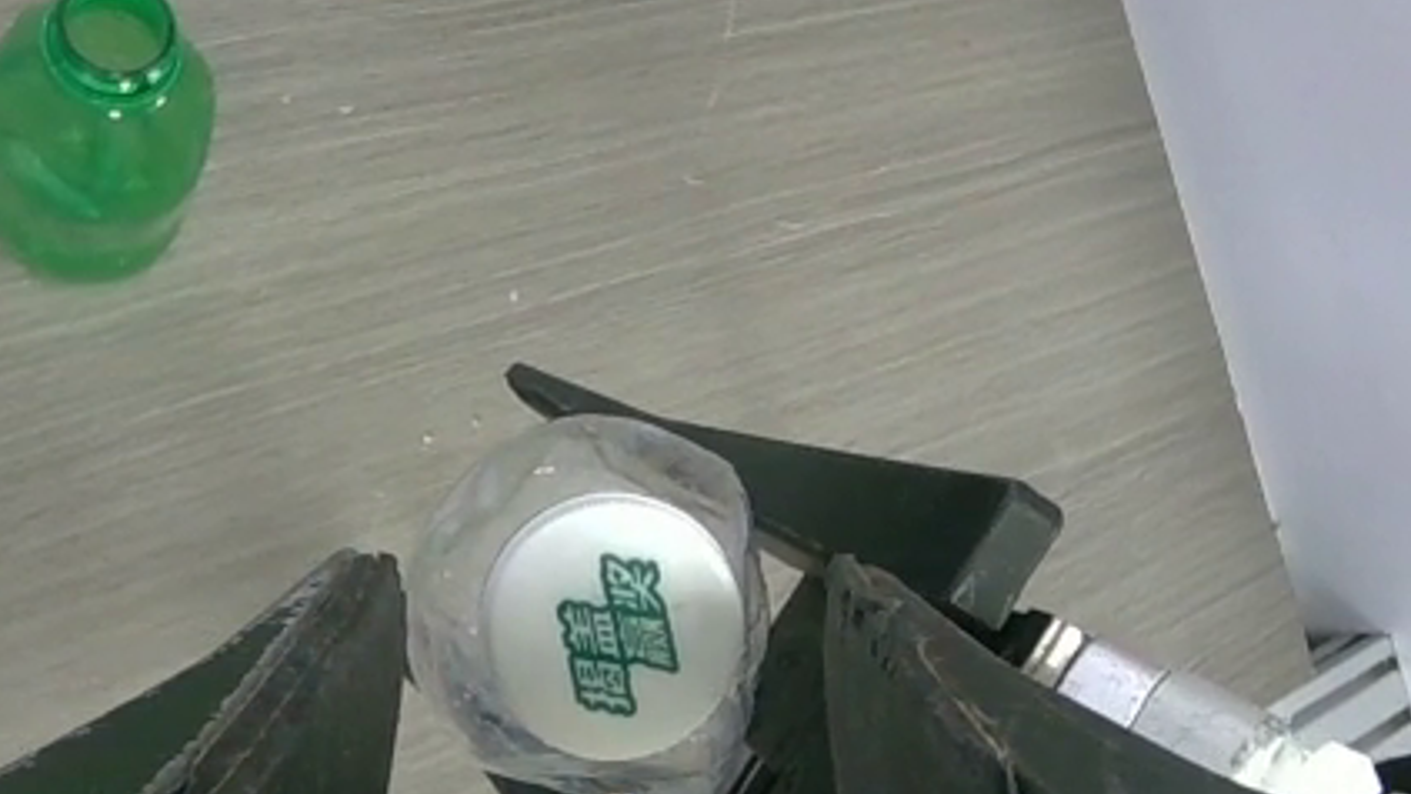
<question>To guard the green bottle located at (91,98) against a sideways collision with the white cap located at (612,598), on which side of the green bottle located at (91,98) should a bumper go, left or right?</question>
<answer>right</answer>
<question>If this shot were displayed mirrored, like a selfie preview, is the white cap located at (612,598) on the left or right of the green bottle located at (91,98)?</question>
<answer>left</answer>
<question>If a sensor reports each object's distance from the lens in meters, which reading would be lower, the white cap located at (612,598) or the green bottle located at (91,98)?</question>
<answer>the white cap</answer>
